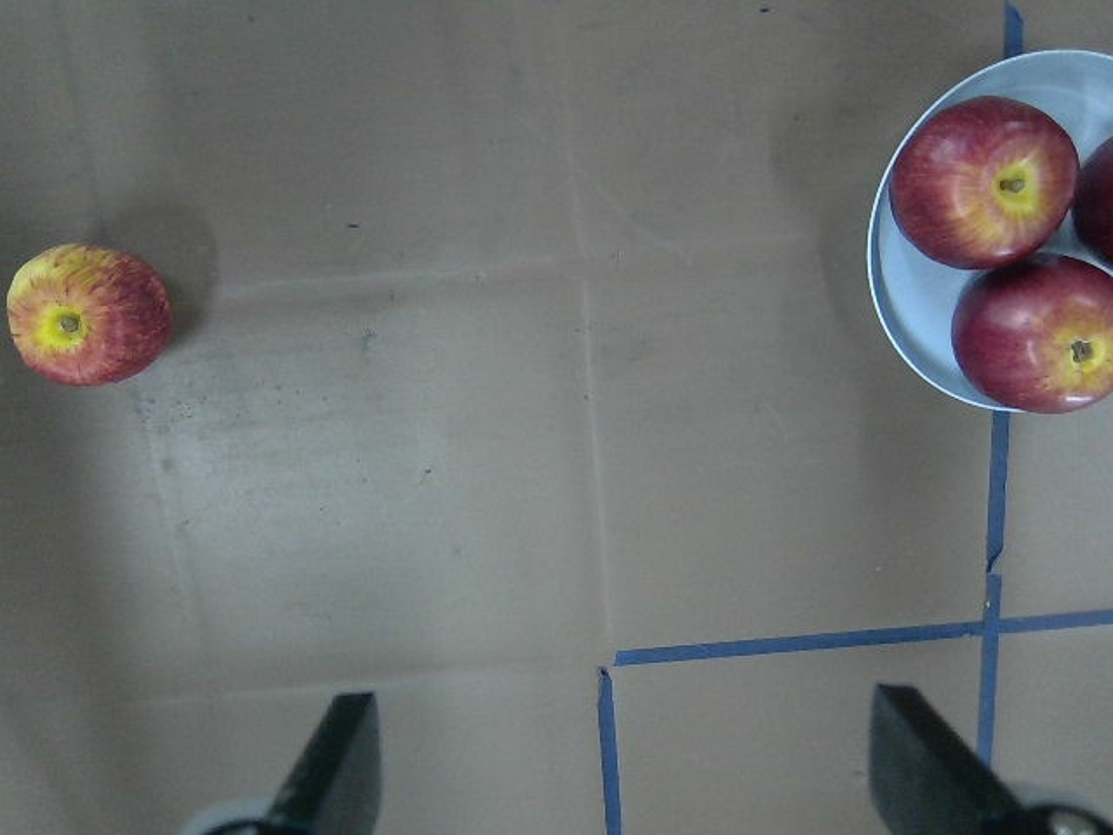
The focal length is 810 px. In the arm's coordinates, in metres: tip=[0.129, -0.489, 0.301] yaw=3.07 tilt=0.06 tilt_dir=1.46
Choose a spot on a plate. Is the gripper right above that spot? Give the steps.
Plate: at (1065, 82)
Where the gripper would land: (583, 429)
Gap right in the picture ≈ 0.248 m
Gap up in the picture ≈ 0.179 m
Picture right, in the arm's axes = (cos(yaw), sin(yaw)) = (cos(3.07), sin(3.07)) = (-0.997, 0.072)
Picture up, in the arm's axes = (-sin(yaw), cos(yaw)) = (-0.072, -0.997)
Move = gap right × picture right + gap up × picture up = 0.248 × (-0.997, 0.072) + 0.179 × (-0.072, -0.997) = (-0.260, -0.161) m
New position = tip + move = (0.129, -0.489) + (-0.260, -0.161) = (-0.131, -0.650) m
Length of the move = √((-0.260)² + (-0.161)²) = 0.306 m
Lined up (within 0.02 m)? 0.306 ≥ 0.02, so no
